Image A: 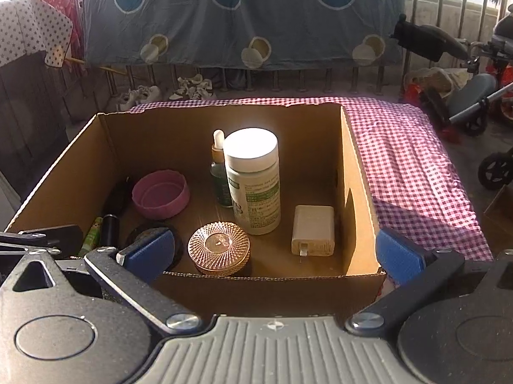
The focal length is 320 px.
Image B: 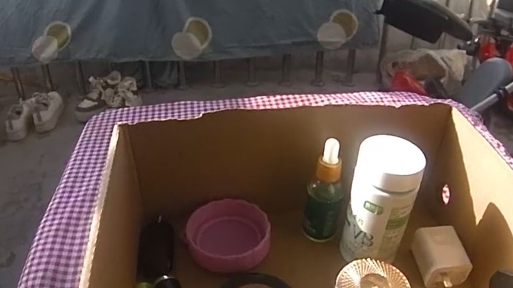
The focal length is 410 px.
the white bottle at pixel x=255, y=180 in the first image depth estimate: 27.5 cm
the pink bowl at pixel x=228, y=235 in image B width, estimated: 7.1 cm
